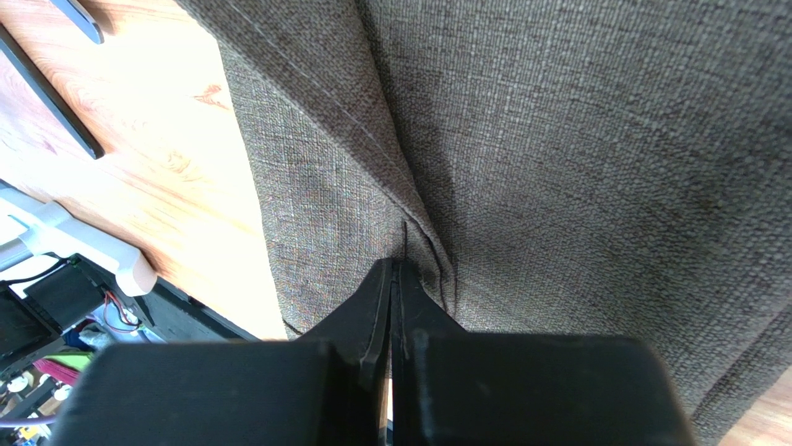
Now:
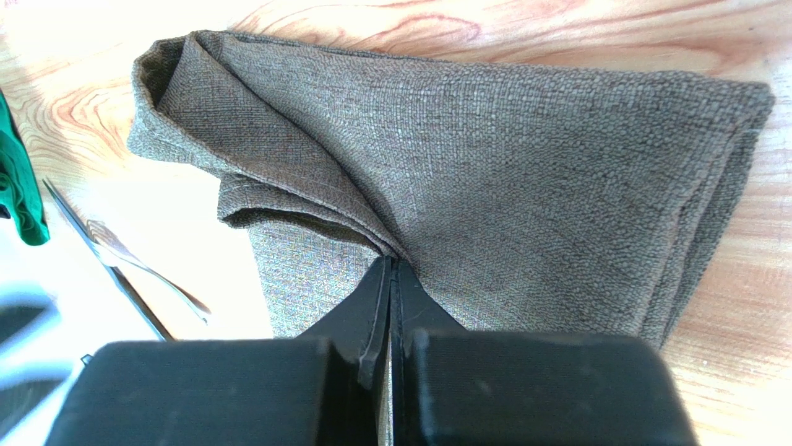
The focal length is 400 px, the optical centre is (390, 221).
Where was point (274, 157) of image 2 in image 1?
out of view
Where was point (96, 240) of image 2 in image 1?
out of view
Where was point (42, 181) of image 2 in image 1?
out of view
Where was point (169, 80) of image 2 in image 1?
out of view
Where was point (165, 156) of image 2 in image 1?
out of view
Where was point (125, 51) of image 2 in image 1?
out of view
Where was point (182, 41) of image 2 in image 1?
out of view
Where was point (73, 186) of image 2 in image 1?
out of view
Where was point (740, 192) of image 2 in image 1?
out of view
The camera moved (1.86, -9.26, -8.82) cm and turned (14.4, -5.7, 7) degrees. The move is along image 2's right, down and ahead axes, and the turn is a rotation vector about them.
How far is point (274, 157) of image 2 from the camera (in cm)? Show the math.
Match in image 1: out of view, so can't triangulate
Estimated depth ≈ 14.0 cm
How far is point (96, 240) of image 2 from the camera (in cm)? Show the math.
Match in image 1: out of view, so can't triangulate
Estimated depth ≈ 35.4 cm
